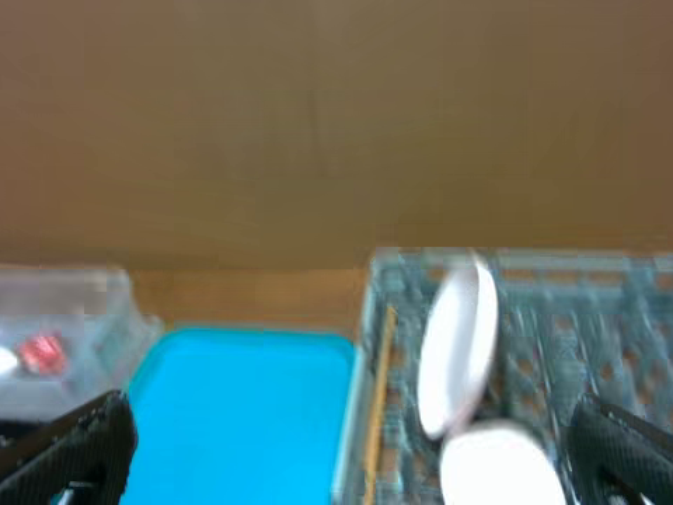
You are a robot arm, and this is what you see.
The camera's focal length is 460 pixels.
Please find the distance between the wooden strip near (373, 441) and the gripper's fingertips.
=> 0.437 metres
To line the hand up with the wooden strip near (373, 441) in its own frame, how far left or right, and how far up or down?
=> right by 0.024 metres, then down by 0.323 metres
